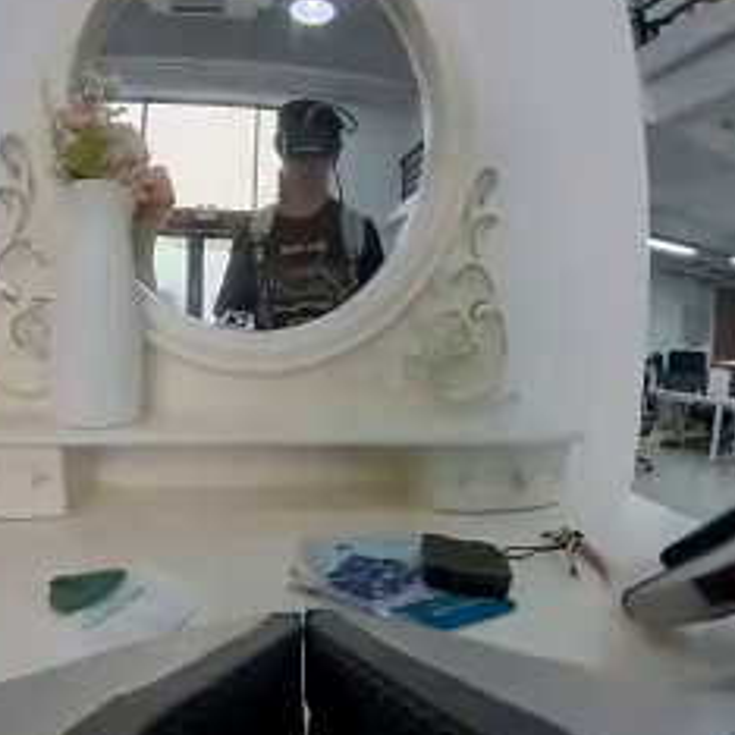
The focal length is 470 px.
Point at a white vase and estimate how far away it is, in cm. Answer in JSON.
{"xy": [95, 325], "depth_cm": 42.8}
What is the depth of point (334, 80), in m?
0.552
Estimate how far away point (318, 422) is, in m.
0.526
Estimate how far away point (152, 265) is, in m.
0.535
